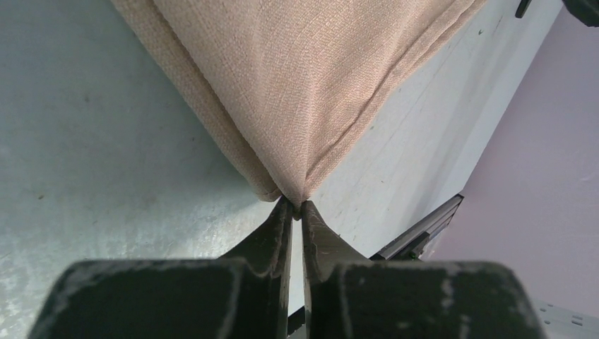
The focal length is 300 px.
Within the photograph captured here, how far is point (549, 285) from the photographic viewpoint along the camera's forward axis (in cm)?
59.2

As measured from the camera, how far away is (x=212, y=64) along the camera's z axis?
91 mm

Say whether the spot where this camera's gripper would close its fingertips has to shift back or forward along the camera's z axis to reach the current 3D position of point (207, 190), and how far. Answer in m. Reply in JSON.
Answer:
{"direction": "back", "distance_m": 0.026}

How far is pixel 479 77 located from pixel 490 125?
225 mm

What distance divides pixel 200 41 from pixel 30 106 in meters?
0.044

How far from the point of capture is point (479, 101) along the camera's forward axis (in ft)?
1.272

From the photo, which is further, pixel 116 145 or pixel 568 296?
pixel 568 296

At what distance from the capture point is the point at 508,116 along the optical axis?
59.9 centimetres

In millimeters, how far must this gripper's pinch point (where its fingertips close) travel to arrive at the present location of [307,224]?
43

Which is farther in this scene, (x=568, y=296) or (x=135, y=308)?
(x=568, y=296)

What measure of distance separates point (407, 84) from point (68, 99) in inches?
7.76

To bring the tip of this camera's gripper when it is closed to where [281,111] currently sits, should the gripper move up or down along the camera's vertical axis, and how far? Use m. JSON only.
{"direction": "up", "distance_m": 0.041}

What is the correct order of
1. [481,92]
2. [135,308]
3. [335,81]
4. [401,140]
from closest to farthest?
[135,308], [335,81], [401,140], [481,92]

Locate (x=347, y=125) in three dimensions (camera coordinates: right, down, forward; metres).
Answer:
(0.026, -0.025, 0.166)

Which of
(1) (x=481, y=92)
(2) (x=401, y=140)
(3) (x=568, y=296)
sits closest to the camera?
(2) (x=401, y=140)

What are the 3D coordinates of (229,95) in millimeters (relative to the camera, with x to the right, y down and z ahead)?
(-23, -25, 99)

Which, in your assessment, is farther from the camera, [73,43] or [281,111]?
[281,111]

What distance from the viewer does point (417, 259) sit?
1.668 feet

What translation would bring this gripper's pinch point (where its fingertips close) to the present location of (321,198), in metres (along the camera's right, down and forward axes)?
(0.015, 0.000, 0.049)

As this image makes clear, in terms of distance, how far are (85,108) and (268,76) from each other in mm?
57

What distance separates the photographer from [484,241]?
0.664m

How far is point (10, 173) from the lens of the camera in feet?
0.244

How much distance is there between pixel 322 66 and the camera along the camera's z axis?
0.133 m

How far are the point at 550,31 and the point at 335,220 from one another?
0.590 metres

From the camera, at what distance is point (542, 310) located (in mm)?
348

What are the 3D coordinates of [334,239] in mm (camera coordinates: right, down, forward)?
(10, 21, 94)

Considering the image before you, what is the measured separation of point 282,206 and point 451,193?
507 millimetres
